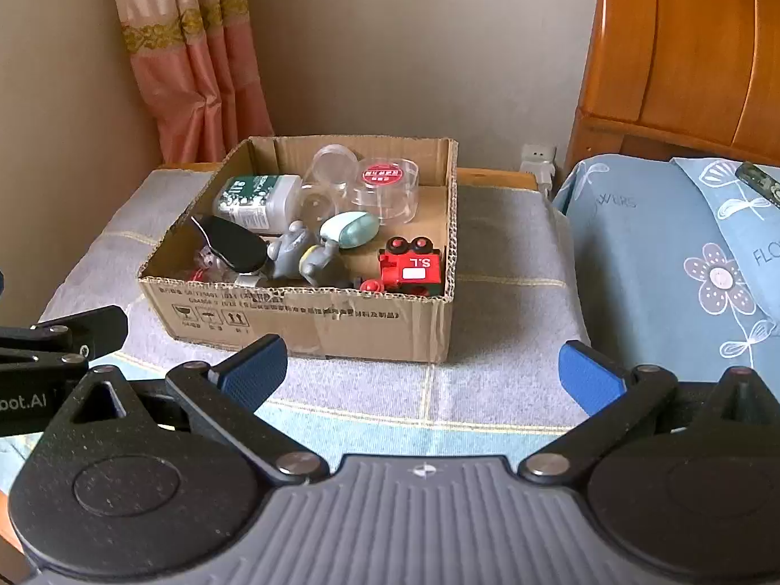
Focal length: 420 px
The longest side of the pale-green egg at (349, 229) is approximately 55mm.
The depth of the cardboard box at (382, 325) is 292mm.
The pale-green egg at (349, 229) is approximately 36mm in width.
